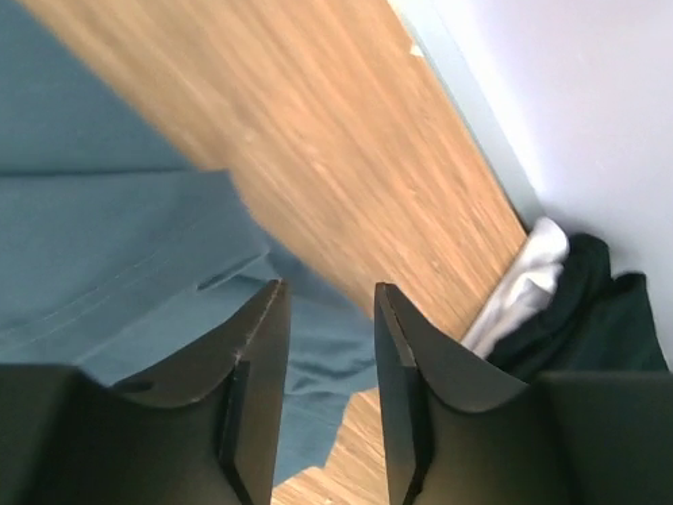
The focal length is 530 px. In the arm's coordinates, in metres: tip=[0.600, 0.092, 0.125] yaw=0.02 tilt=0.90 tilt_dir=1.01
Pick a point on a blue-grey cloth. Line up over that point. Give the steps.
Blue-grey cloth: at (68, 241)
Going straight down, the gripper lands at: (172, 228)
Error right in the picture ≈ -0.052 m
Error up in the picture ≈ 0.004 m
Picture right, in the arm's axes = (cos(yaw), sin(yaw)) = (cos(0.02), sin(0.02)) = (1.000, 0.020)
Picture up, in the arm's axes = (-sin(yaw), cos(yaw)) = (-0.020, 1.000)
Move = error right × picture right + error up × picture up = -0.052 × (1.000, 0.020) + 0.004 × (-0.020, 1.000) = (-0.052, 0.003) m
New position = tip + move = (0.600, 0.092) + (-0.052, 0.003) = (0.548, 0.095) m
Distance to move = √((-0.052)² + 0.003²) = 0.052 m
Already lined up (within 0.02 m)? 0.052 ≥ 0.02, so no
